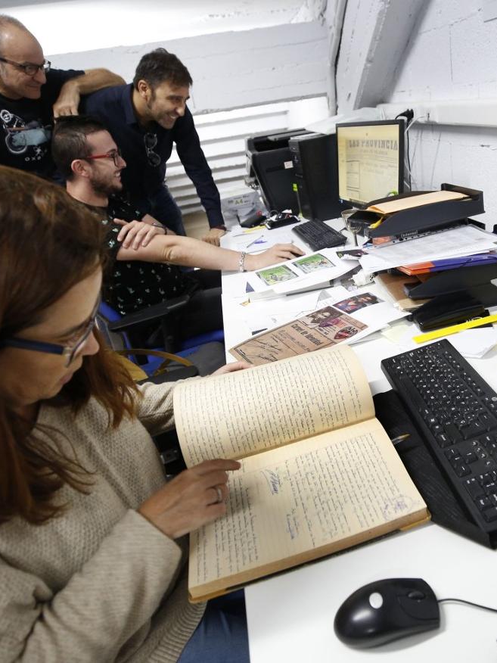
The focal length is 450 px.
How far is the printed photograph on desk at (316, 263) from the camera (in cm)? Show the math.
Edges: (292, 262), (335, 265)
Real span ≈ 14.9 cm
Span in pixels = √((335 - 292)² + (265 - 262)²) = 43 px
Distance from the camera = focal length × real span / span in pixels = 450 × 14.9 / 43 = 155.9 cm
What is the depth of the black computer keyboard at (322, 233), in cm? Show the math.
Edges: (291, 229), (346, 241)
Real span ≈ 23.1 cm
Span in pixels = √((346 - 291)² + (241 - 229)²) = 56 px
Distance from the camera = focal length × real span / span in pixels = 450 × 23.1 / 56 = 185.6 cm
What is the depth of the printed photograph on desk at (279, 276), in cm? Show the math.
Edges: (255, 272), (298, 275)
Real span ≈ 14.5 cm
Span in pixels = √((298 - 255)² + (275 - 272)²) = 43 px
Distance from the camera = focal length × real span / span in pixels = 450 × 14.5 / 43 = 151.7 cm
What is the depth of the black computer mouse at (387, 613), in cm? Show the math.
Edges: (333, 627), (437, 597)
Real span ≈ 11.5 cm
Span in pixels = √((437 - 333)² + (627 - 597)²) = 108 px
Distance from the camera = focal length × real span / span in pixels = 450 × 11.5 / 108 = 47.9 cm
